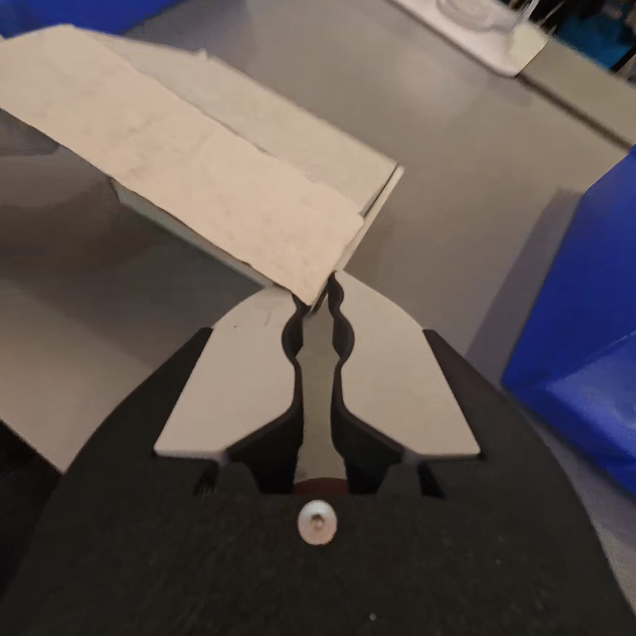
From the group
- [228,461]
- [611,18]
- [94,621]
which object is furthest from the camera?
[611,18]

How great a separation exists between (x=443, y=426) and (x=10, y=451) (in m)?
0.287

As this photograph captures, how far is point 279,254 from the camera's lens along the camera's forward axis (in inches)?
4.48

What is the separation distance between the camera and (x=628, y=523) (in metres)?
0.211

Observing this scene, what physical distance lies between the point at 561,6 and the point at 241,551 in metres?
2.523

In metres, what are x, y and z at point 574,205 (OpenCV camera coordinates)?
(0.263, -0.117, 0.321)

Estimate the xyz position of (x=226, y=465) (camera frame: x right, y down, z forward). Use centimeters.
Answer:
(-1.8, 2.8, 6.4)

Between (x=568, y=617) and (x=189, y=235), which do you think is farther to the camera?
(x=189, y=235)

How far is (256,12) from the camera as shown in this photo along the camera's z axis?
1.071 ft

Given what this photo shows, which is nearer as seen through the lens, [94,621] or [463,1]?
[94,621]

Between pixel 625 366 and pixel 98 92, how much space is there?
37.4cm

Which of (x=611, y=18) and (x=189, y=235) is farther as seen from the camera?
(x=611, y=18)

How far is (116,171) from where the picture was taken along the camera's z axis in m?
0.108

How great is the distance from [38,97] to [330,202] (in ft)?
0.361

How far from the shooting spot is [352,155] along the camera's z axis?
0.197 m

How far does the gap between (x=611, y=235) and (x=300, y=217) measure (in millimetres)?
229

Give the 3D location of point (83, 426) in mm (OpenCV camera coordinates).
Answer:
(-119, 54, 168)

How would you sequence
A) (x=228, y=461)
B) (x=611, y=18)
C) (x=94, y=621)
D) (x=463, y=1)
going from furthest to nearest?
(x=611, y=18), (x=463, y=1), (x=228, y=461), (x=94, y=621)

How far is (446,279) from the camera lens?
0.824 ft

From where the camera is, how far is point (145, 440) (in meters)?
0.067

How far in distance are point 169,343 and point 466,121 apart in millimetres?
366

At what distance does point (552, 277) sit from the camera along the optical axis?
0.265 m

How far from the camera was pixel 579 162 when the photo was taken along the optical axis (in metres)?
0.351
